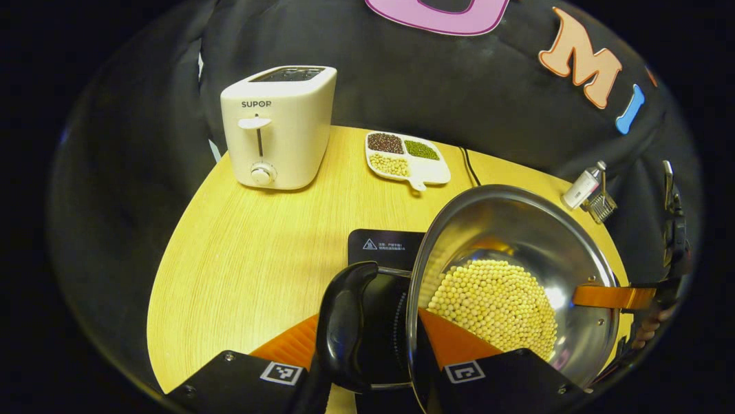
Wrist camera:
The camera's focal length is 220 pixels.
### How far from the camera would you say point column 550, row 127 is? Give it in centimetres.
41.4 centimetres

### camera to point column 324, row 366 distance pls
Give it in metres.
0.070 metres

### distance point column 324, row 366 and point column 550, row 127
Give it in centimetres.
71.2 centimetres

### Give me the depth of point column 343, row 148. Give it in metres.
0.390 metres

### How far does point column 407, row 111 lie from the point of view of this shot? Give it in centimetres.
43.8 centimetres

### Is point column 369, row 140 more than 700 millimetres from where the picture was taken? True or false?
false

